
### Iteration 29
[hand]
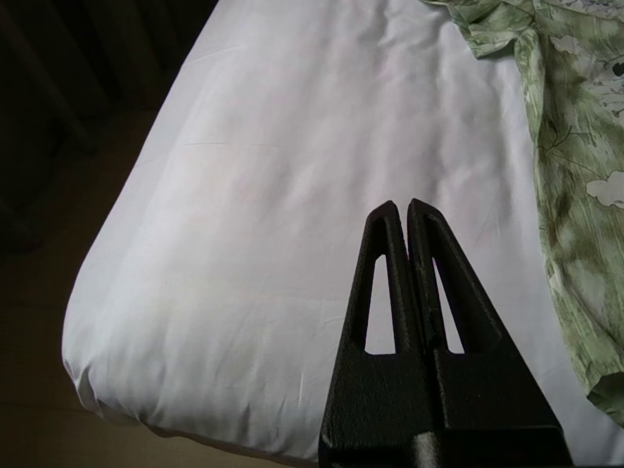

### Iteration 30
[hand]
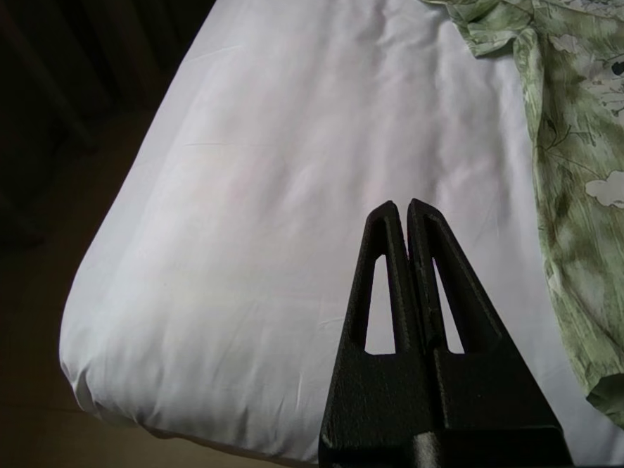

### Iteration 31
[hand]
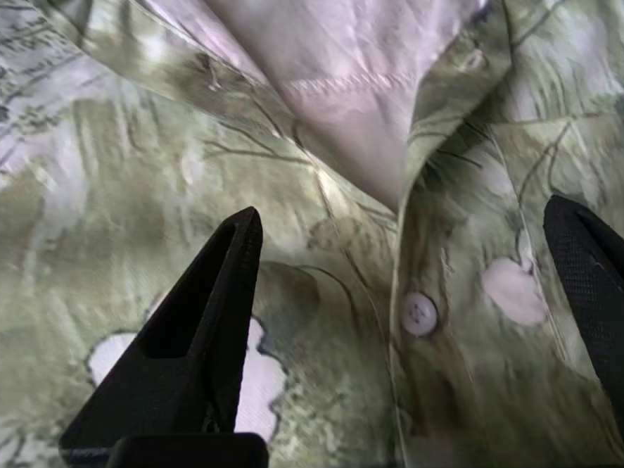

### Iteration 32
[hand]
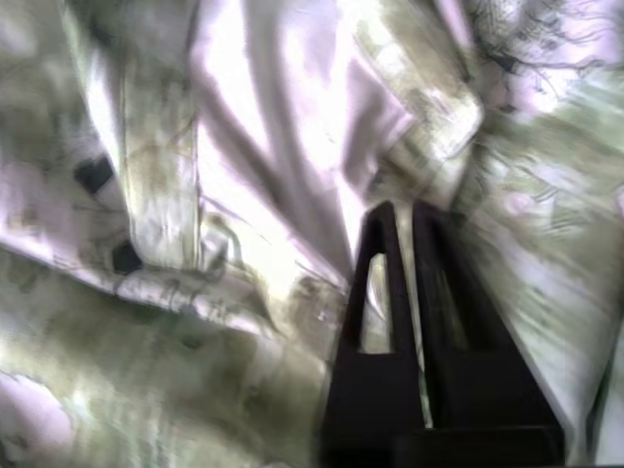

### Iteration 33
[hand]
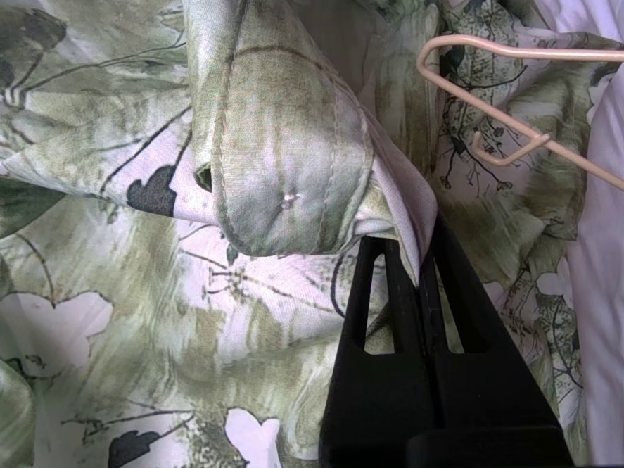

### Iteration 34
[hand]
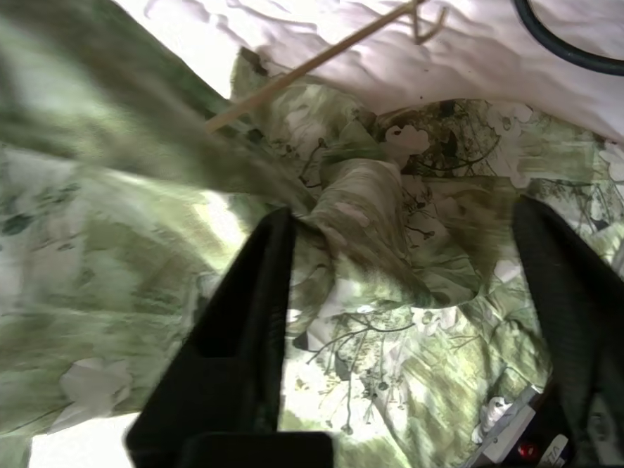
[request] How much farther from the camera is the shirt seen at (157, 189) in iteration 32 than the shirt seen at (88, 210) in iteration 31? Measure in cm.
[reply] 6.5 cm
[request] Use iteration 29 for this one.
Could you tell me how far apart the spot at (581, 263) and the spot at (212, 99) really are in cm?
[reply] 35.7 cm
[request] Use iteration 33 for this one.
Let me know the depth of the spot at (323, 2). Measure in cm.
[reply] 25.9 cm
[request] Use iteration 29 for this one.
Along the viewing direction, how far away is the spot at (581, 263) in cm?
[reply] 33.1 cm
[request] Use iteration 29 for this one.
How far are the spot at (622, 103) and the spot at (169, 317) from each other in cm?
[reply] 47.0 cm
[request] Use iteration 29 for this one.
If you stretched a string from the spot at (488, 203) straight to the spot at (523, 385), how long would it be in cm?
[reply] 32.5 cm
